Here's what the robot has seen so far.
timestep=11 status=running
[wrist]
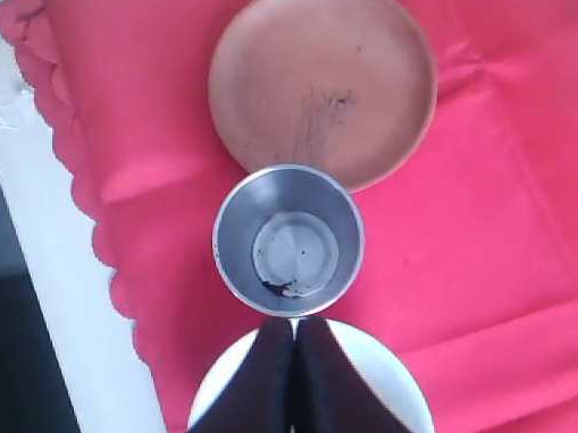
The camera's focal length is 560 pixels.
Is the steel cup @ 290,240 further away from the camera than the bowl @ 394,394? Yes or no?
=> yes
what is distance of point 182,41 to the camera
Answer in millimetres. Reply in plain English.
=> Looks like 390 mm.
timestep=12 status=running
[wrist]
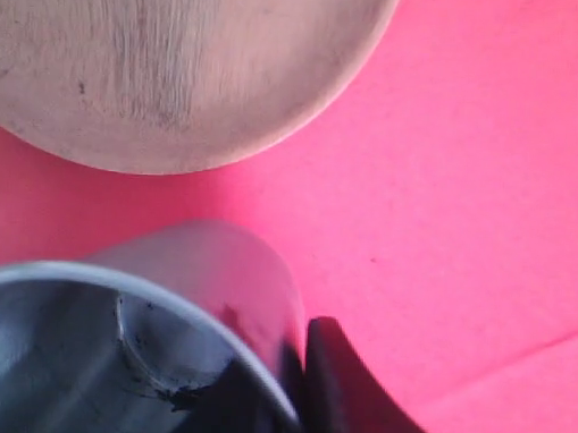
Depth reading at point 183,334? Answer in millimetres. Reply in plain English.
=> 166 mm.
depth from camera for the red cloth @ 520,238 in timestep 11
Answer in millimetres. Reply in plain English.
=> Estimated at 353 mm.
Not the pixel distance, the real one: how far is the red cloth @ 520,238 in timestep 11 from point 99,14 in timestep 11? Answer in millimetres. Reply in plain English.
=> I get 324 mm.
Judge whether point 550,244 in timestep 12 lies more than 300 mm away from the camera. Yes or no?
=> no
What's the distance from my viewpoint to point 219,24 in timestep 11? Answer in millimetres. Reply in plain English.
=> 391 mm.
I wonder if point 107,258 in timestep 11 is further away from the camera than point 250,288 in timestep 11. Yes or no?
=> yes
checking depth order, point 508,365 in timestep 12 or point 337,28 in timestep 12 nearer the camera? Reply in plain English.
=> Point 337,28 in timestep 12, I think.
